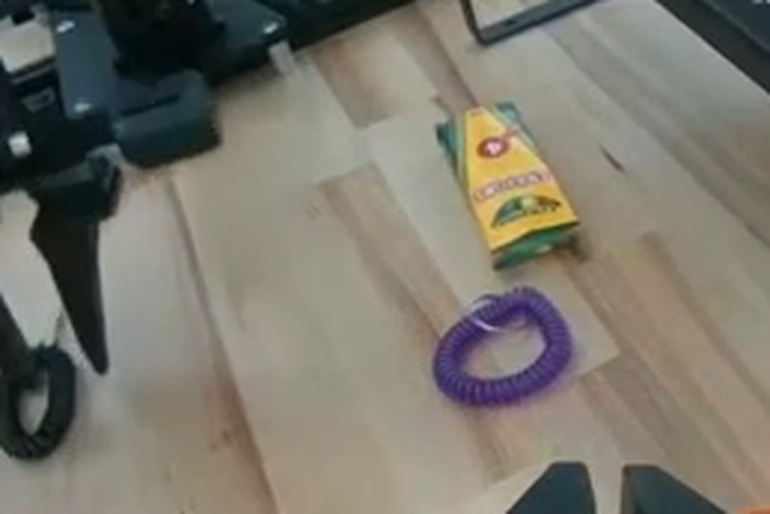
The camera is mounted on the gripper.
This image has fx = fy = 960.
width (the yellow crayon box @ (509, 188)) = 0.039 meters.
